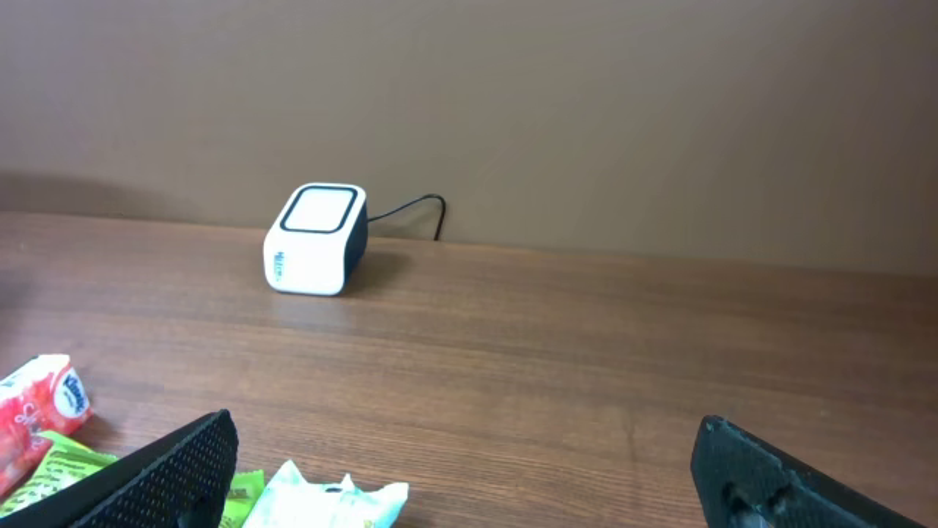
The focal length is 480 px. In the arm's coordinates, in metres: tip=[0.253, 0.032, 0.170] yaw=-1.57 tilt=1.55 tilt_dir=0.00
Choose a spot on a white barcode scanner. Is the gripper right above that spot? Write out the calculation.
White barcode scanner: pixel (317, 235)
Going straight down, the gripper lands: below the image
Error right in the image ~ -0.153 m
Error up in the image ~ 0.382 m
Image right, in the arm's axes = (cos(yaw), sin(yaw)) = (cos(-1.57), sin(-1.57)) = (0.001, -1.000)
Image up, in the arm's axes = (-sin(yaw), cos(yaw)) = (1.000, 0.001)
Move = error right * image right + error up * image up = -0.153 * (0.001, -1.000) + 0.382 * (1.000, 0.001) = (0.382, 0.153) m
Target = tip + move = (0.253, 0.032) + (0.382, 0.153) = (0.635, 0.185) m
Distance to move = sqrt(0.382**2 + 0.153**2) = 0.412 m
Lined up (within 0.02 m)? 0.412 >= 0.02, so no
